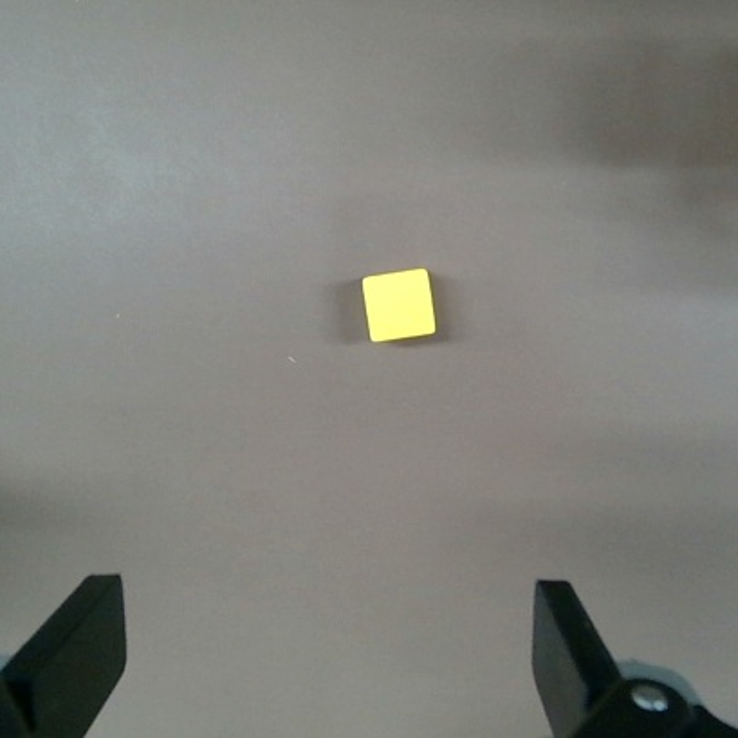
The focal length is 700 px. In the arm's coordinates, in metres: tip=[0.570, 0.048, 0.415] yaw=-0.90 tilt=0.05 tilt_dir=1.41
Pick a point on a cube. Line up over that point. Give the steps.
Cube: at (399, 305)
Where the gripper would land: (381, 375)
Gap right in the picture ≈ 0.015 m
Gap up in the picture ≈ 0.059 m
Picture right, in the arm's axes = (cos(yaw), sin(yaw)) = (cos(-0.90), sin(-0.90)) = (0.622, -0.783)
Picture up, in the arm's axes = (-sin(yaw), cos(yaw)) = (0.783, 0.622)
Move = gap right * picture right + gap up * picture up = 0.015 * (0.622, -0.783) + 0.059 * (0.783, 0.622) = (0.056, 0.025) m
Target = tip + move = (0.570, 0.048) + (0.056, 0.025) = (0.626, 0.073) m
Length of the move = sqrt(0.056^2 + 0.025^2) = 0.061 m
Lined up to begin with (within 0.02 m)? 0.061 >= 0.02, so no
